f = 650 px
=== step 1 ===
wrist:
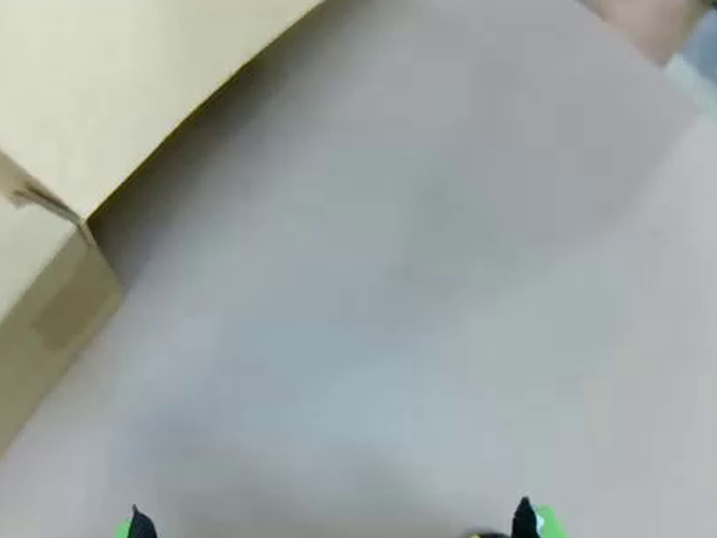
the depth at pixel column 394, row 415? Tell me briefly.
Depth: 10 inches.
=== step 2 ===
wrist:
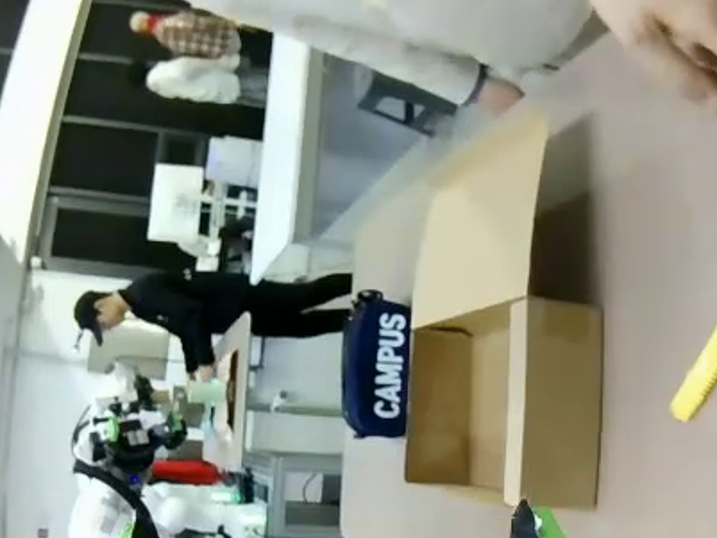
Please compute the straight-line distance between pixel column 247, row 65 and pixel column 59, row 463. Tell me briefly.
The distance is about 162 inches.
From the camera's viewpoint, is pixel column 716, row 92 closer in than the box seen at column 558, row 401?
yep
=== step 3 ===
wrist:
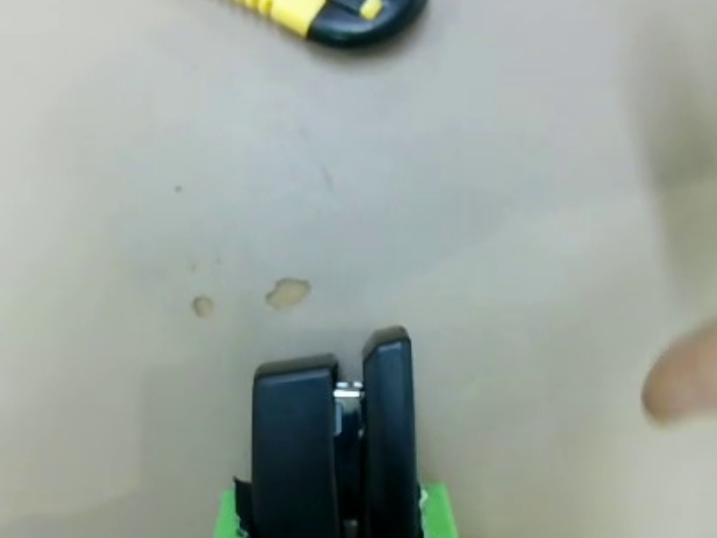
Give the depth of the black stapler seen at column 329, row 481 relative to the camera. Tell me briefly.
The depth is 5 inches.
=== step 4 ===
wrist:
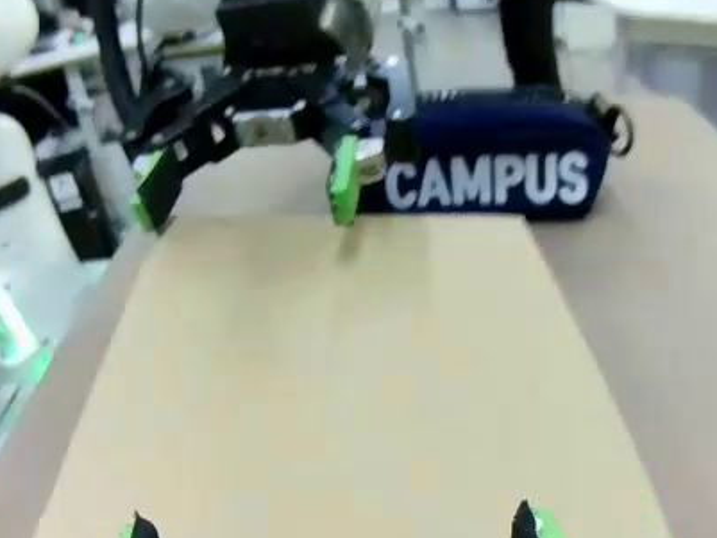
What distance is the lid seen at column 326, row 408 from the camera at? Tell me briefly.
Depth: 8 inches.
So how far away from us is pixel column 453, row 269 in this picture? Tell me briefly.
11 inches or so.
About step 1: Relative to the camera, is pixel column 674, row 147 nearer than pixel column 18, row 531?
nope
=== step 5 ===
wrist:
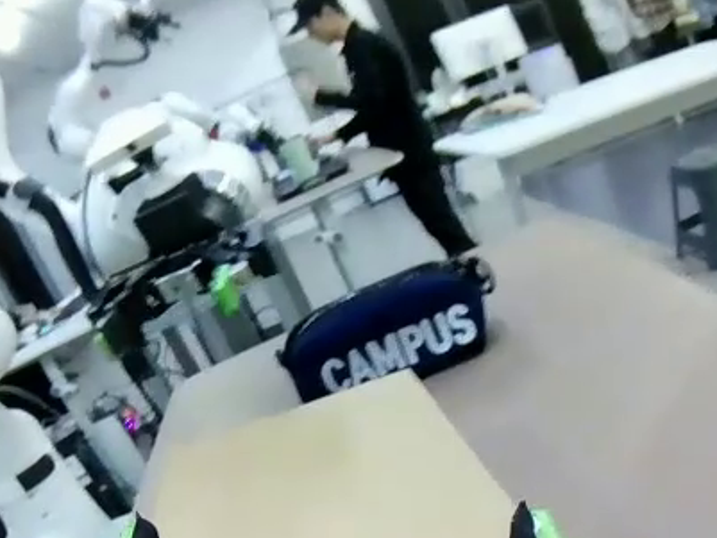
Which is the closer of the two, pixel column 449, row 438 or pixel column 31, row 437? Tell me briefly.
Pixel column 449, row 438 sits closer.
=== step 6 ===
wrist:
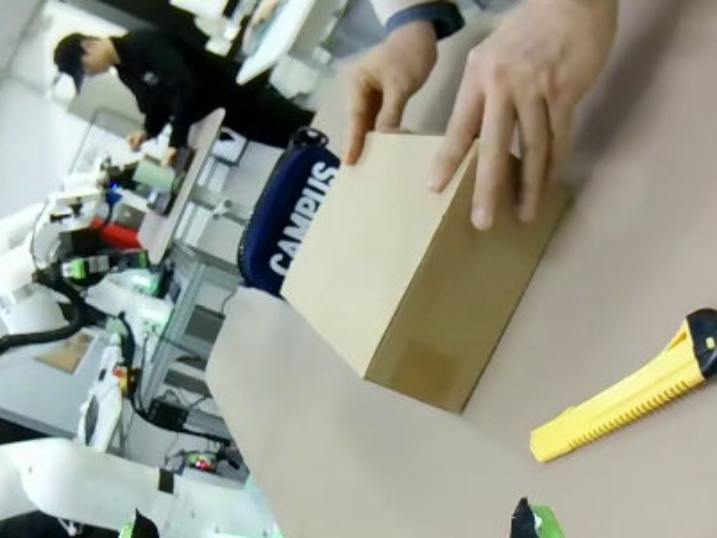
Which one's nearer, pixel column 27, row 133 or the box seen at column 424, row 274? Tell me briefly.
The closer one is the box seen at column 424, row 274.
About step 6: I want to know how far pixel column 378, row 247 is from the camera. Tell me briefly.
20 inches from the camera.
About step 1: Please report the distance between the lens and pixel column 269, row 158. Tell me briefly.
About 11 inches.
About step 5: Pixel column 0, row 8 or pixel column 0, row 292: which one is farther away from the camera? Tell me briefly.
Pixel column 0, row 292 is deeper.
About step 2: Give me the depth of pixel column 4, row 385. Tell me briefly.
I'd say 203 inches.
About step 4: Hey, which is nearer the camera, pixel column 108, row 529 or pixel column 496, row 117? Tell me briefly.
The nearer one is pixel column 108, row 529.
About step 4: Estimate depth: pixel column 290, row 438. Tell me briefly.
It's roughly 8 inches from the lens.
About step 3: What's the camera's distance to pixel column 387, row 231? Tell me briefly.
It's about 6 inches away.
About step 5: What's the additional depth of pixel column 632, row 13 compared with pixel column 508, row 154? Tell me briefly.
About 138 inches.
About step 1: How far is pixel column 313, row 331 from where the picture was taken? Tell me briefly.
Depth: 10 inches.
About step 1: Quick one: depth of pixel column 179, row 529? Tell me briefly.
It's about 9 inches away.
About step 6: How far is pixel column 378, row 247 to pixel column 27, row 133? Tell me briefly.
roughly 228 inches
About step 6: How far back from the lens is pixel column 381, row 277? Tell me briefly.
About 19 inches from the camera.
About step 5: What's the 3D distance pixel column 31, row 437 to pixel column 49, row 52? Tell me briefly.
Around 190 inches, point to point.
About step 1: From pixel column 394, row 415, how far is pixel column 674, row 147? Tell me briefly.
8 inches or so.
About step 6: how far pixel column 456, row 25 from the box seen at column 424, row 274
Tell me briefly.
Just about 13 inches.
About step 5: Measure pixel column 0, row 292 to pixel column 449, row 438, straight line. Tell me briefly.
My estimate is 216 inches.
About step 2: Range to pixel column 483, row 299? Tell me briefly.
It's 24 inches away.
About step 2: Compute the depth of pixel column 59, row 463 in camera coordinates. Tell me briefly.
I'd say 208 inches.
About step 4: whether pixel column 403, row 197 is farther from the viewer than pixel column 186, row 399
yep
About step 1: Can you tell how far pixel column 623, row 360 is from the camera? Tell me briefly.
Somewhere near 11 inches.
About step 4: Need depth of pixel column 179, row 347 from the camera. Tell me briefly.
That's 9 inches.
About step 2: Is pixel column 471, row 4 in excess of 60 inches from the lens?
nope
